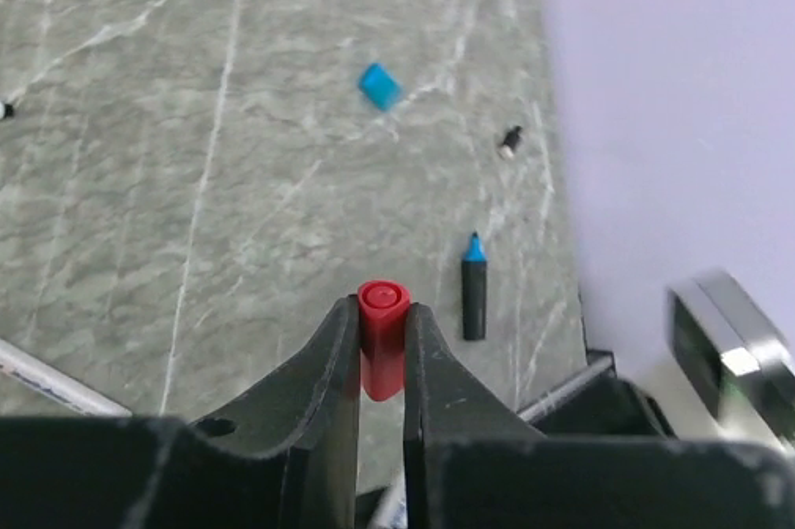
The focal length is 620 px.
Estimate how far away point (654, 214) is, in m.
0.690
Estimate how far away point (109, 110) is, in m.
0.349
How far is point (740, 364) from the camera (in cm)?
21.2
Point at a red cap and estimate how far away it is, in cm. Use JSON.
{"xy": [386, 301], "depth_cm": 14.2}
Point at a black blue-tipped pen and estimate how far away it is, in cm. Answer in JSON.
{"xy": [473, 263], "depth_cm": 55.8}
